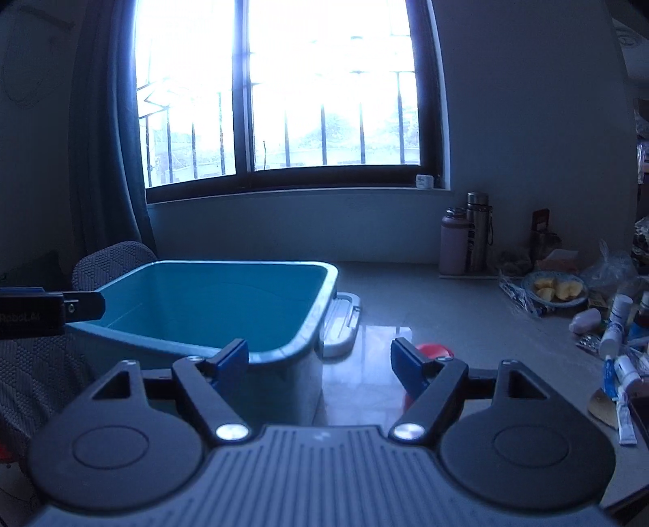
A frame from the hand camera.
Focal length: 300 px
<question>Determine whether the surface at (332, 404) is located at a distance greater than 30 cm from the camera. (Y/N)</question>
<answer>Y.</answer>
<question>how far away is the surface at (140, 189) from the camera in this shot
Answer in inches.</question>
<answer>40.9 in.</answer>
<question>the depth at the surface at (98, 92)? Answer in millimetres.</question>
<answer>803 mm.</answer>
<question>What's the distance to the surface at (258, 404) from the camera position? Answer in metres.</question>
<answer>0.220 m.</answer>
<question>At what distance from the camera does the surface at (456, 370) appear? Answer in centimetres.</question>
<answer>8.3 cm.</answer>
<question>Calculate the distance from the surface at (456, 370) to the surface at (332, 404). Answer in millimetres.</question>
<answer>341 mm.</answer>
